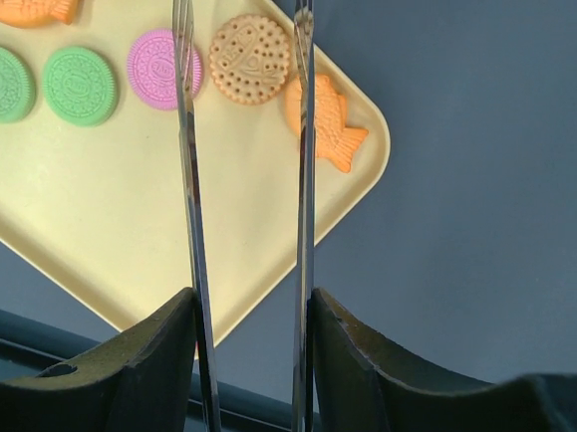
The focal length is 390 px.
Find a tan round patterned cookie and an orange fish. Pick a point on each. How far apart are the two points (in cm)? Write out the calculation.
Tan round patterned cookie: pixel (250, 45), depth ≈ 22.0 cm
Orange fish: pixel (339, 141), depth ≈ 23.1 cm
Difference in the image plane ≈ 7.4 cm
Depth difference = 23.1 - 22.0 = 1.1 cm
Distance = √(difference in the image plane² + depth difference²) = √(7.4² + 1.1²) = 7.5 cm
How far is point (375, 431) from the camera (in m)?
0.07
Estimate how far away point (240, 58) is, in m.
0.22
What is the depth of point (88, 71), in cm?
22.7
